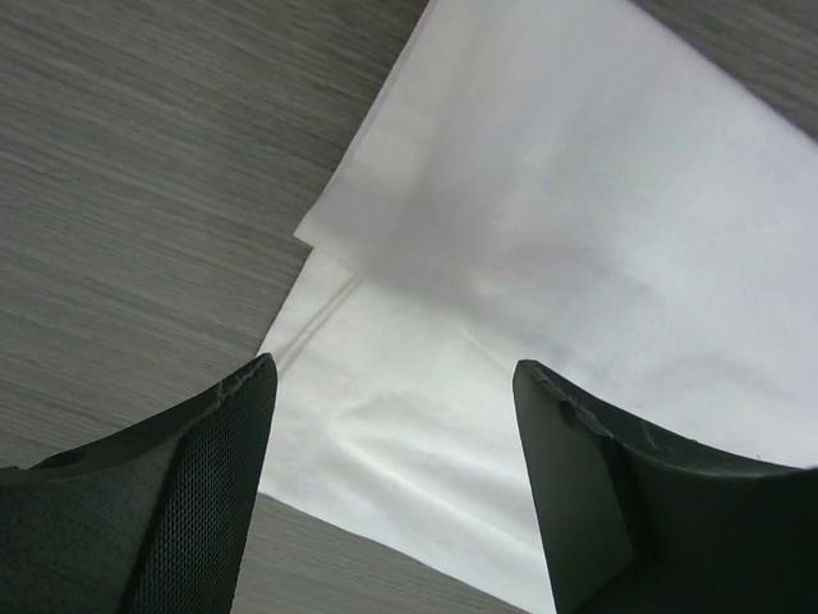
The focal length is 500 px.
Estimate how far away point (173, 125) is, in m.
0.180
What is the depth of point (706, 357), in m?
0.210
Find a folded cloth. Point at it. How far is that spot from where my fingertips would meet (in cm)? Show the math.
Where the fingertips would meet: at (398, 371), depth: about 14.9 cm
Folded cloth: at (550, 192), depth: about 18.6 cm
Ahead = object depth - fingertip depth = 18.6 - 14.9 = 3.7 cm
Right of the fingertips: about 5.5 cm
Down from the fingertips: about -6.2 cm
Total distance = sqrt(ahead^2 + right^2 + down^2) = sqrt(3.7^2 + 5.5^2 + (-6.2)^2) = 9.1 cm
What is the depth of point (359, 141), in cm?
18.1
